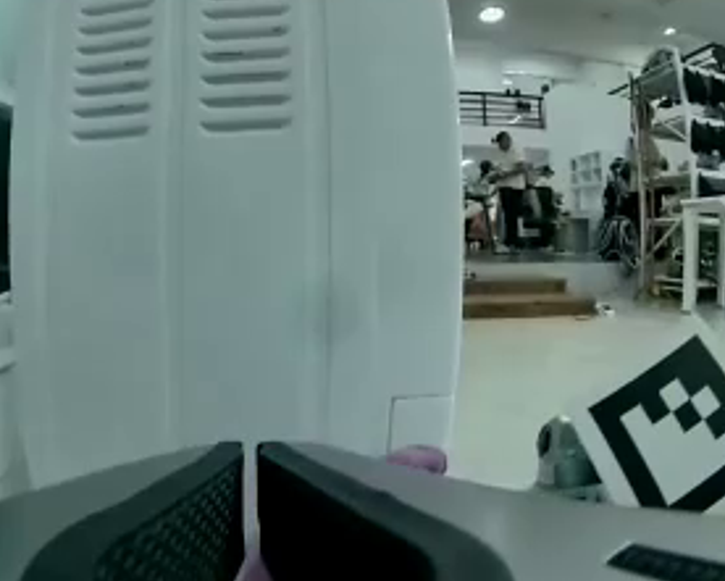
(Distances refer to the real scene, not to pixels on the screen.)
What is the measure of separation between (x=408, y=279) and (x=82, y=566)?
0.190 m

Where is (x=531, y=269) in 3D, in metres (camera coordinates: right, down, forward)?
(1.298, -0.144, 3.080)

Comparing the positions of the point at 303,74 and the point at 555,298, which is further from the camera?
the point at 555,298

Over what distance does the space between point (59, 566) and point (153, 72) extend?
0.751ft

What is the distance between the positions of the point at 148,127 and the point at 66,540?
203mm

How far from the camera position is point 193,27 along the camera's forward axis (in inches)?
7.12

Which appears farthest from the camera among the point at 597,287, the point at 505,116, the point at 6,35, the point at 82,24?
the point at 505,116

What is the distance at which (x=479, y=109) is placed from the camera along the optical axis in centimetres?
488.0

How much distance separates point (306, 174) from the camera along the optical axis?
0.202 m

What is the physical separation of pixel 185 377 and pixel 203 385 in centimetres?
1.1

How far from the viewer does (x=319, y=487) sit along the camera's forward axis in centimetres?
8.4

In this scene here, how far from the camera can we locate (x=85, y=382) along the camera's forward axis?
0.194m

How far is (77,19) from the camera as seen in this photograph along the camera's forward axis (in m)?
0.165

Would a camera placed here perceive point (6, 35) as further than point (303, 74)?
Yes

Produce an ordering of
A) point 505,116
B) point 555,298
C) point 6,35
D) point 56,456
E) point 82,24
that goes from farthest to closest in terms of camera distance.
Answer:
point 505,116, point 555,298, point 6,35, point 56,456, point 82,24

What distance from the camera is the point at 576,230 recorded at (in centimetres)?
507.4

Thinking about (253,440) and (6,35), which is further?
(6,35)

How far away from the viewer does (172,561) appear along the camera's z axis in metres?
0.070

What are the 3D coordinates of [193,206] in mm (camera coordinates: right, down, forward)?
(-89, -45, 194)

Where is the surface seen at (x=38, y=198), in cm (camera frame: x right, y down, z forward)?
(-18.7, -5.3, 17.6)

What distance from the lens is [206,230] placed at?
7.73 inches

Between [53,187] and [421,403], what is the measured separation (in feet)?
0.815

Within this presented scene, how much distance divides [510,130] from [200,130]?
5502 millimetres
